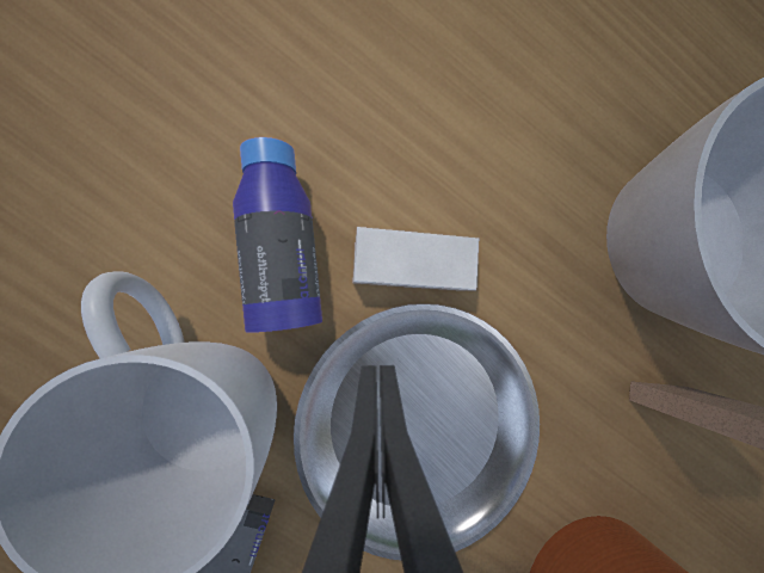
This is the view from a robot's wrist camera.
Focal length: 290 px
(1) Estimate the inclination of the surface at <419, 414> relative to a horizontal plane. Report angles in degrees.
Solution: 0°
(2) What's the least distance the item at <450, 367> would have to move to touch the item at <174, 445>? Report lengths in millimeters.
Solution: 11 mm
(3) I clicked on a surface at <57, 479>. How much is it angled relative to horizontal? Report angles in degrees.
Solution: 88°
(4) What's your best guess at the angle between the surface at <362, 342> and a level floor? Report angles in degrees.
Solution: 32°
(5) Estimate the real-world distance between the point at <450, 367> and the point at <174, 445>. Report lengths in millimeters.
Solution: 177 mm
